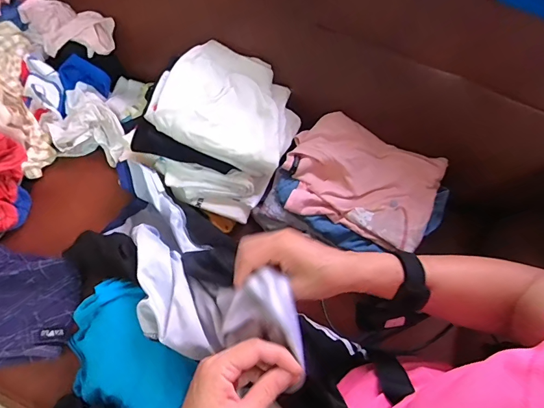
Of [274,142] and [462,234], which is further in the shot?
[462,234]

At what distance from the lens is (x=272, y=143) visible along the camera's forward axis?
0.570 meters

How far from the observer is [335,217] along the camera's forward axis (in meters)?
0.583

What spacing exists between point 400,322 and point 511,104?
36.1cm

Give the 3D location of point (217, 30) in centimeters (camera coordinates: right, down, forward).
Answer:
(-10.7, -33.9, 73.6)

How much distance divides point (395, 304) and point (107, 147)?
1.742ft

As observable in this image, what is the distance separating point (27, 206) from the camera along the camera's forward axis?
609 millimetres

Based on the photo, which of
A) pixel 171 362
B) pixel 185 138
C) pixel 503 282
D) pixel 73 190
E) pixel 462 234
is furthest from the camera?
pixel 462 234

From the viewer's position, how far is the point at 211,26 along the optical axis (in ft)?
2.417

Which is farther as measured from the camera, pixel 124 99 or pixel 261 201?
pixel 124 99

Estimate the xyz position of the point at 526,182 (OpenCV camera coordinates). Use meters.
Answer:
(0.420, -0.036, 0.624)

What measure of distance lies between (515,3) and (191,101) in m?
0.455

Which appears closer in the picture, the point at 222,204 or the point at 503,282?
the point at 503,282

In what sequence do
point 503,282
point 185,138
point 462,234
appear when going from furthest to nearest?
point 462,234 > point 185,138 > point 503,282

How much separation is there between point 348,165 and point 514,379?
380 mm

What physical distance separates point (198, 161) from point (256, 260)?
0.827 feet

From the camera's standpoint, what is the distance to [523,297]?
1.246 feet

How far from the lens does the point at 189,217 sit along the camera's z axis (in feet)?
1.870

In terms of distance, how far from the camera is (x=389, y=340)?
529mm

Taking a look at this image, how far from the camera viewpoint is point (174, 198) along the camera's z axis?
585 millimetres

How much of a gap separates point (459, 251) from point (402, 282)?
0.384m

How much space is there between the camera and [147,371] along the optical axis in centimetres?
45.6

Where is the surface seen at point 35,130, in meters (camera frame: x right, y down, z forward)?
(-0.404, -0.126, 0.646)
